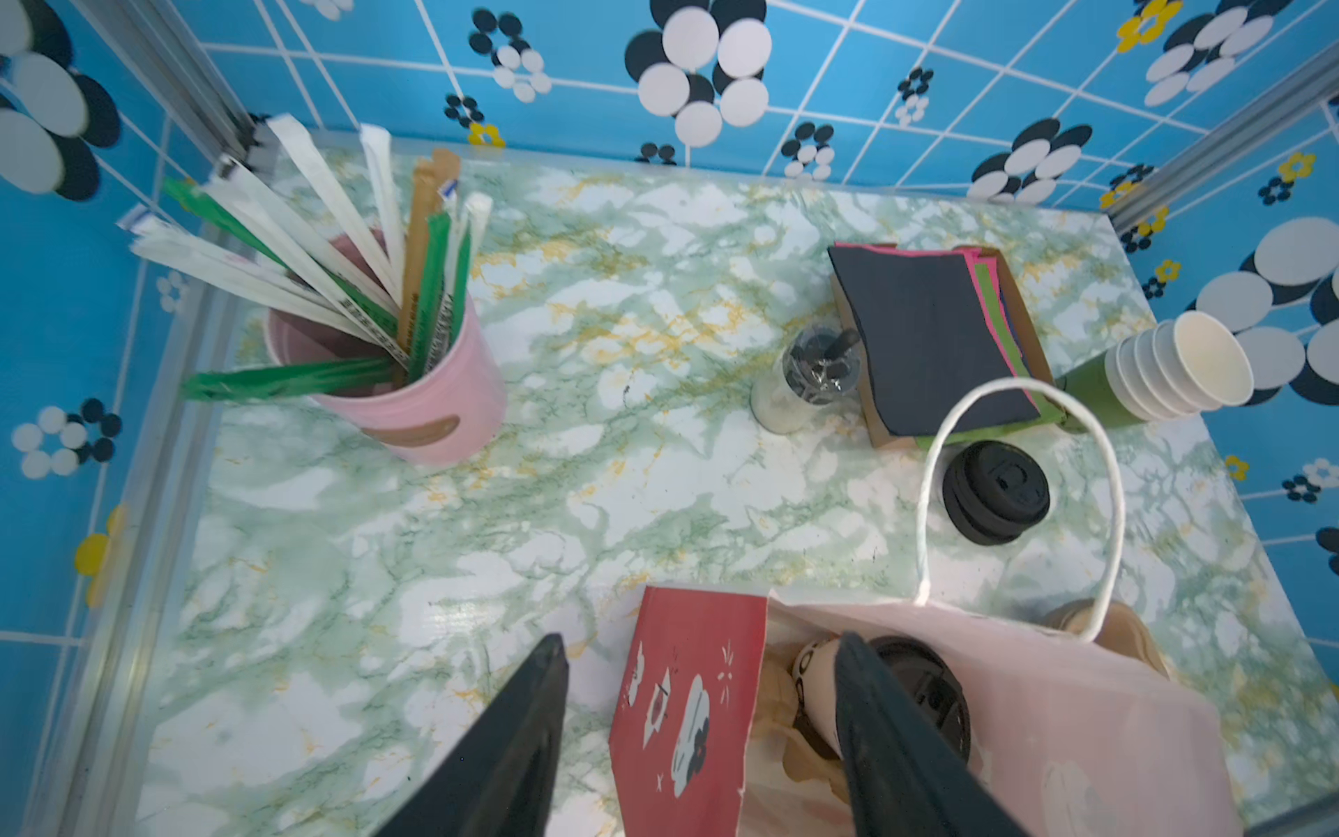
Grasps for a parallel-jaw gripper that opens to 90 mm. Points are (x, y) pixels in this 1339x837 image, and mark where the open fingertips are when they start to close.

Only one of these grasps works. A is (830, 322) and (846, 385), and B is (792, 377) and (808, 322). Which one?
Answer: A

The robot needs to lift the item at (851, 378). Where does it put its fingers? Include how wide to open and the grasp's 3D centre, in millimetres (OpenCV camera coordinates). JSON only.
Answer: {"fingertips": [[819, 307], [853, 405]], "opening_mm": 83, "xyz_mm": [113, -26, 385]}

